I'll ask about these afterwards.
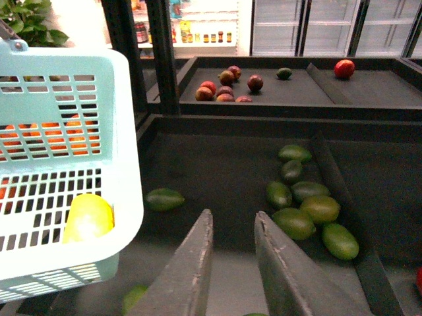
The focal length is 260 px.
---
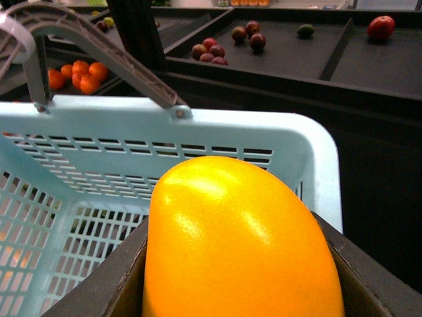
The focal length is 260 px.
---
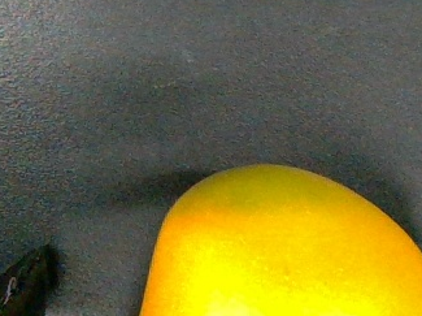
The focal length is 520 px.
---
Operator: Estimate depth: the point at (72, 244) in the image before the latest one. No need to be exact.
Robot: The camera is 40 centimetres from the point at (72, 244) in the image before the latest one.
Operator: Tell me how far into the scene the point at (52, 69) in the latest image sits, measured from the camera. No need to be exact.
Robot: 9 centimetres from the camera.
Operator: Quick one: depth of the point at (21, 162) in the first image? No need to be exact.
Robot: It's about 42 centimetres away.
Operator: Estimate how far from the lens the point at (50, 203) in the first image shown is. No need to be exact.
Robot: Around 40 centimetres.
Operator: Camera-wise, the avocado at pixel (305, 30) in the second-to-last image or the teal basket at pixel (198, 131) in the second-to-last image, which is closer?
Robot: The nearer one is the teal basket.
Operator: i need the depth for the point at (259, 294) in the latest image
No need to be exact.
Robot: About 7 centimetres from the camera.
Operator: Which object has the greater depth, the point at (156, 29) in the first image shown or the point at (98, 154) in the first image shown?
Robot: The point at (156, 29) in the first image shown, it's more distant.
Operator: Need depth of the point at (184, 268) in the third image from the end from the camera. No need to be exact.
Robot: Looks like 7 centimetres.
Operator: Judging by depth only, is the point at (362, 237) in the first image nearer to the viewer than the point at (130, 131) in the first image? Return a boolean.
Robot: false
